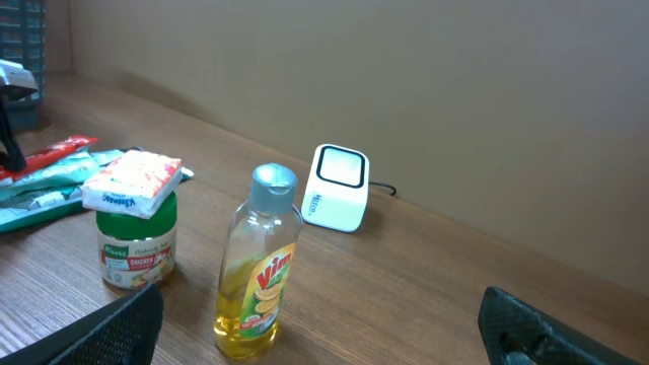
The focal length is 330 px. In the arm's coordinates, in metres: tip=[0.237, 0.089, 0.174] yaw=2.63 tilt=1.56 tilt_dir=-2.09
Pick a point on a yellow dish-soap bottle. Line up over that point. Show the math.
Yellow dish-soap bottle: at (267, 219)
Spot straight below the gripper: below the picture
Offset right in the picture ≈ -0.026 m
Offset up in the picture ≈ 0.122 m
Picture right, in the arm's axes = (cos(yaw), sin(yaw)) = (cos(2.63), sin(2.63)) = (-0.872, 0.490)
Picture up, in the arm's axes = (-sin(yaw), cos(yaw)) = (-0.490, -0.872)
Move = offset right × picture right + offset up × picture up = -0.026 × (-0.872, 0.490) + 0.122 × (-0.490, -0.872) = (-0.037, -0.119) m
Target = tip + move = (0.237, 0.089) + (-0.037, -0.119) = (0.200, -0.030) m
Length of the move = √((-0.037)² + (-0.119)²) = 0.125 m
Lined up to begin with (within 0.02 m)? 0.125 ≥ 0.02, so no
